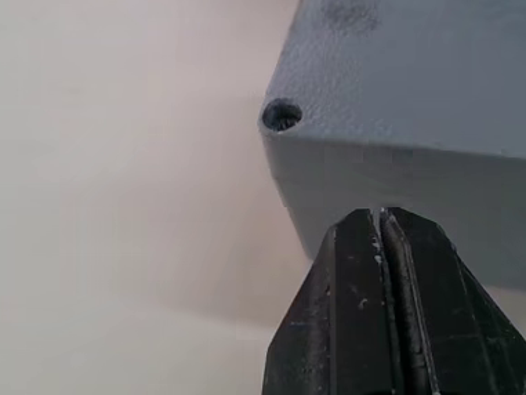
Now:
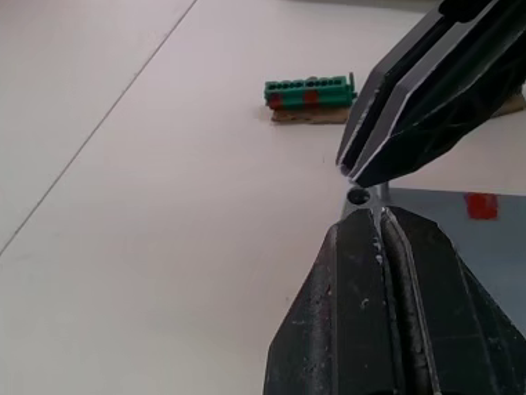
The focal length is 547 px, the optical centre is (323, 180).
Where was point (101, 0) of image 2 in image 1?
out of view
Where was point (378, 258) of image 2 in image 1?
on the gripper
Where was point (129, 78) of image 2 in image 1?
out of view
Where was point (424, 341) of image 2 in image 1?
on the gripper
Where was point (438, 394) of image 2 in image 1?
on the gripper
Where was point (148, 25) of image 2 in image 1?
out of view
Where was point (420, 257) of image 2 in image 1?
on the gripper
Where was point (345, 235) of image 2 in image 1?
on the gripper
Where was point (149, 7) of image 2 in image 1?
out of view
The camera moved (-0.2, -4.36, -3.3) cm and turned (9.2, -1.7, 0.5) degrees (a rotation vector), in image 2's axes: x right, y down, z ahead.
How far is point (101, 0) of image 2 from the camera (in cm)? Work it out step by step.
Same point in image 1: out of view, so can't triangulate
Depth ≈ 40.8 cm
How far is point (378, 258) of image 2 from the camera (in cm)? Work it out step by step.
Same point in image 1: it moves with the camera, so can't triangulate
Depth ≈ 7.6 cm
